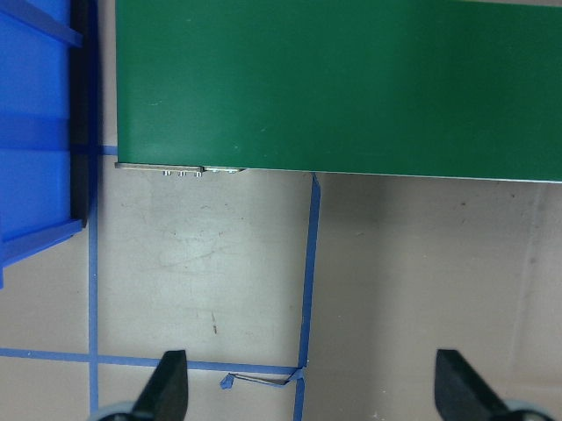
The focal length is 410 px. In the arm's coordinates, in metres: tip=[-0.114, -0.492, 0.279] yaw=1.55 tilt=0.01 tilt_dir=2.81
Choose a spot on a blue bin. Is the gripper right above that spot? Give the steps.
Blue bin: at (38, 37)
Spot straight below the gripper: (295, 238)
Gap right in the picture ≈ -0.223 m
Gap up in the picture ≈ 0.194 m
Picture right, in the arm's axes = (cos(yaw), sin(yaw)) = (cos(1.55), sin(1.55)) = (0.021, 1.000)
Picture up, in the arm's axes = (-sin(yaw), cos(yaw)) = (-1.000, 0.021)
Move = gap right * picture right + gap up * picture up = -0.223 * (0.021, 1.000) + 0.194 * (-1.000, 0.021) = (-0.199, -0.219) m
Goal = tip + move = (-0.114, -0.492) + (-0.199, -0.219) = (-0.313, -0.711) m
Distance to move = sqrt((-0.199)^2 + (-0.219)^2) = 0.296 m
Lined up (within 0.02 m)? 0.296 >= 0.02, so no
